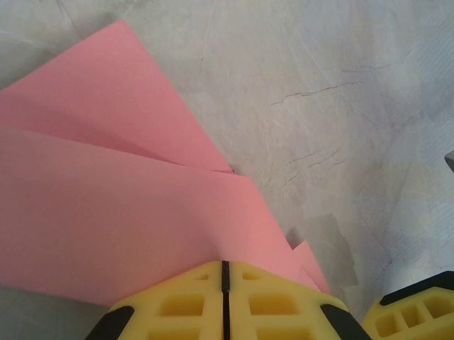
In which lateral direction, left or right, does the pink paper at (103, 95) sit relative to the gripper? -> left
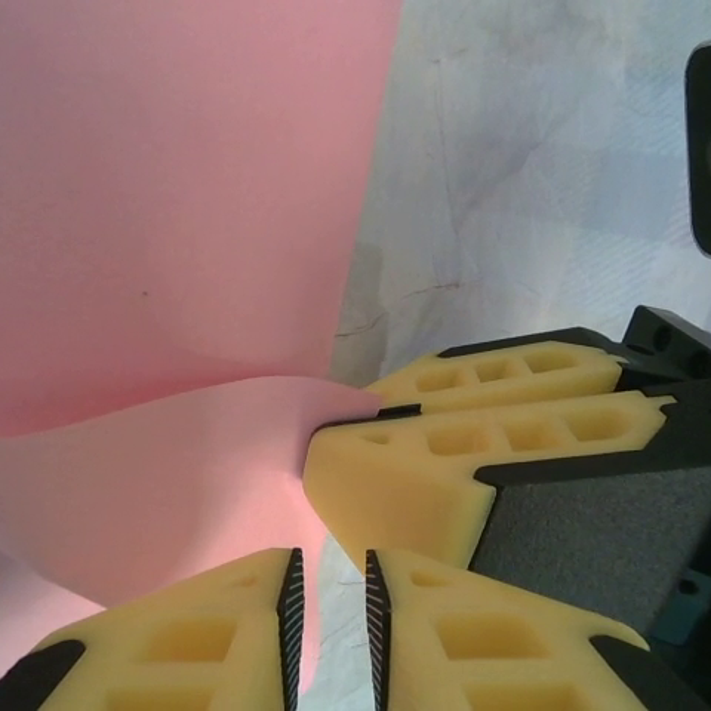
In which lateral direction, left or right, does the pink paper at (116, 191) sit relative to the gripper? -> left
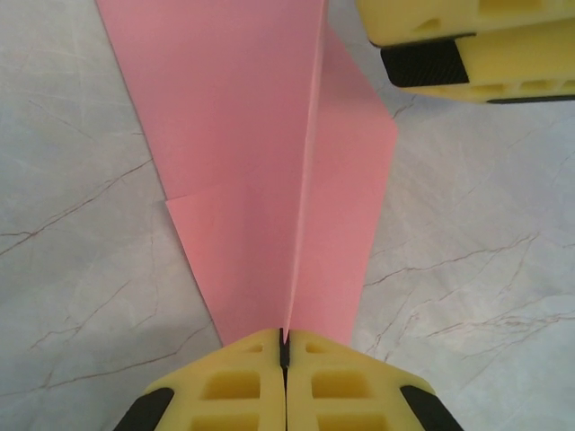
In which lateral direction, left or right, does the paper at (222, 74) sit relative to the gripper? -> left
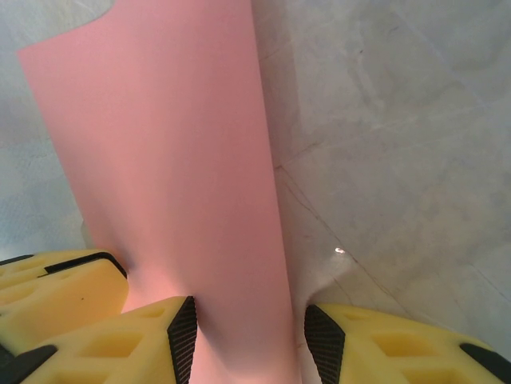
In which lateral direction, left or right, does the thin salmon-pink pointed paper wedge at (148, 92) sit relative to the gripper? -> left
